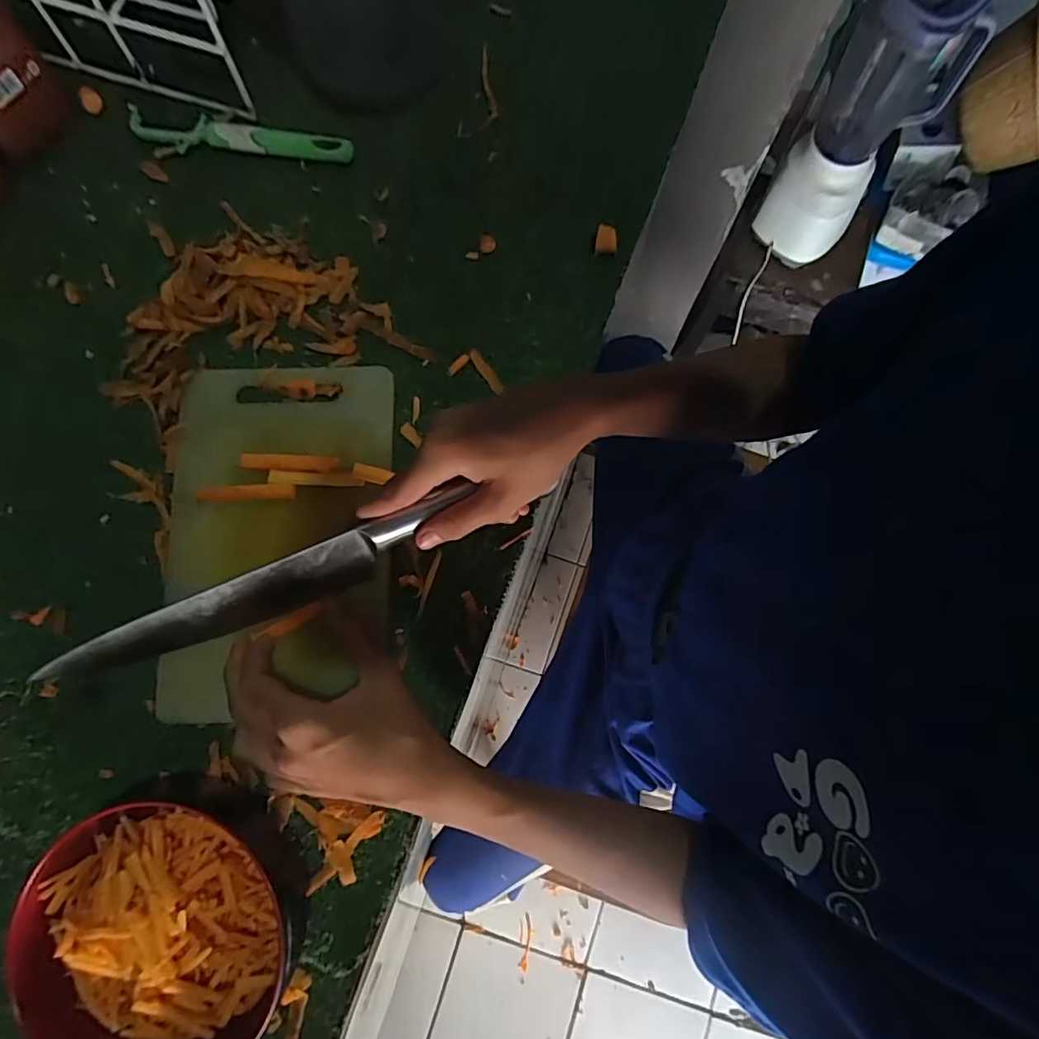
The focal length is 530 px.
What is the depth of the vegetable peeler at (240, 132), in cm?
42.4
